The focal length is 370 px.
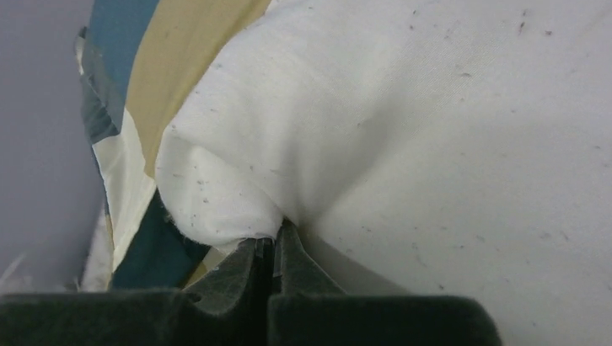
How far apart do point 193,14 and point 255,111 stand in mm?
82

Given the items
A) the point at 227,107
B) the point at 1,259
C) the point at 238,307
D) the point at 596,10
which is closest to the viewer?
the point at 238,307

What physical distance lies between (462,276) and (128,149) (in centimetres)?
19.2

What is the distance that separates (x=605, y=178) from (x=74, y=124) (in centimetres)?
69.6

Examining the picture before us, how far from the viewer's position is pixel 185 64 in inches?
6.94

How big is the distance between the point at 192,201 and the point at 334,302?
0.118 m

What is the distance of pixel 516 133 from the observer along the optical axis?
0.337 ft

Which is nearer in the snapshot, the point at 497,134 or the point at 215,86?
the point at 497,134

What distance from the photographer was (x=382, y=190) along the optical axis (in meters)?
0.121

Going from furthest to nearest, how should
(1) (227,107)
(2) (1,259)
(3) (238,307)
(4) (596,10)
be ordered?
(2) (1,259), (1) (227,107), (4) (596,10), (3) (238,307)

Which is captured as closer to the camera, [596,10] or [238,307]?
[238,307]

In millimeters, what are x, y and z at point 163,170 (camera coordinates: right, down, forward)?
(-58, -1, 145)

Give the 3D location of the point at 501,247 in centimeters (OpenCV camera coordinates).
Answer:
(5.5, 2.1, 10.5)

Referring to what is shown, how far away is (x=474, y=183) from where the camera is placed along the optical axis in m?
0.108

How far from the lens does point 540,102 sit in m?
0.100

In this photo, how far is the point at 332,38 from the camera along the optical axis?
0.119m

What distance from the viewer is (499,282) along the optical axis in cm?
10.5

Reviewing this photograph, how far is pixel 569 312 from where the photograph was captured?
96 mm

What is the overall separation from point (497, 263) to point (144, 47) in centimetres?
20.4

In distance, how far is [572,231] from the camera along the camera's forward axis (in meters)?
0.097

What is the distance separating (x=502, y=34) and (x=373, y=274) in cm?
8.2

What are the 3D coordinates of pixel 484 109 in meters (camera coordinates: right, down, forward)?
(0.050, -0.018, 0.106)

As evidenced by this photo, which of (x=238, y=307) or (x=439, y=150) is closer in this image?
(x=238, y=307)
